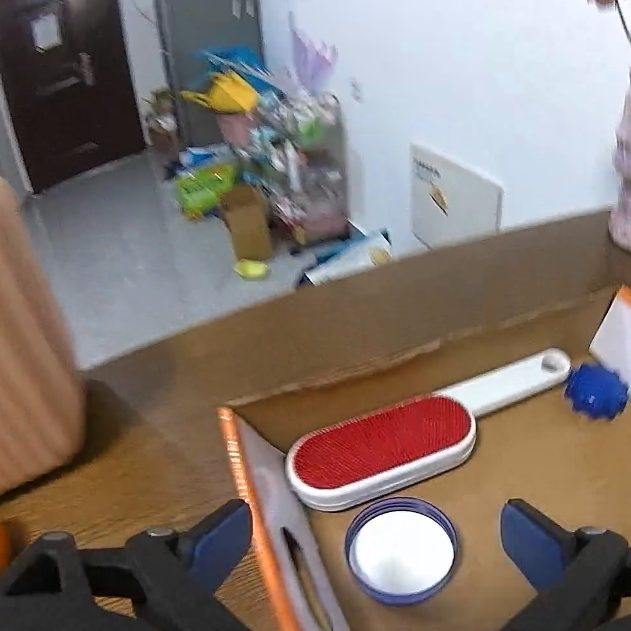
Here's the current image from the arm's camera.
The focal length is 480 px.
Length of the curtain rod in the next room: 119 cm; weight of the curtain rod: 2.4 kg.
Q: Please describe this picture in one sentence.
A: A robot gripper is over an open cardboard box on a wooden table, with several small items in the box and a cluttered room corner in the background.
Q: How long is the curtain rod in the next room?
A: 119 cm
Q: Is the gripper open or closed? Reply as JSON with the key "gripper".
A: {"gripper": "open"}
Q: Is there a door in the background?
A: Yes, there is a dark door in the background.
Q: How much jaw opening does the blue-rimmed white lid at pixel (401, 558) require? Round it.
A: 0.07 m
